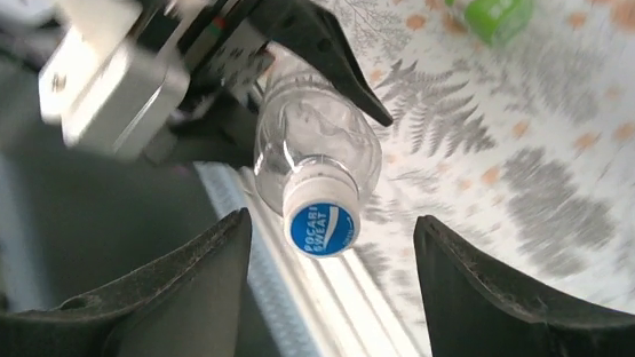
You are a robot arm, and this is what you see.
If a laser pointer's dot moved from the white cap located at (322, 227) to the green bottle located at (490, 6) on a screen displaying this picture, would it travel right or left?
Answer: right
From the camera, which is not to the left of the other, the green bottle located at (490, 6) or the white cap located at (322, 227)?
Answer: the green bottle
